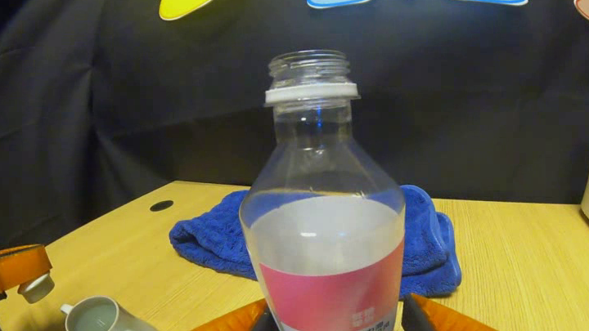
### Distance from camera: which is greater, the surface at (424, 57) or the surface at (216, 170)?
The surface at (216, 170), it's more distant.

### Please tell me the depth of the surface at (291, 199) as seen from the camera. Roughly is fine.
Its depth is about 76 millimetres.

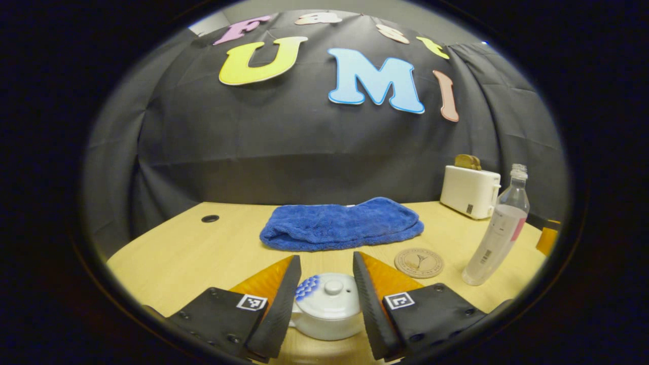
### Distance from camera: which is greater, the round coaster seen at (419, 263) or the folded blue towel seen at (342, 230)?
The folded blue towel, it's more distant.

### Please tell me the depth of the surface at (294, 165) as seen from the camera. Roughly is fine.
Its depth is about 516 millimetres.

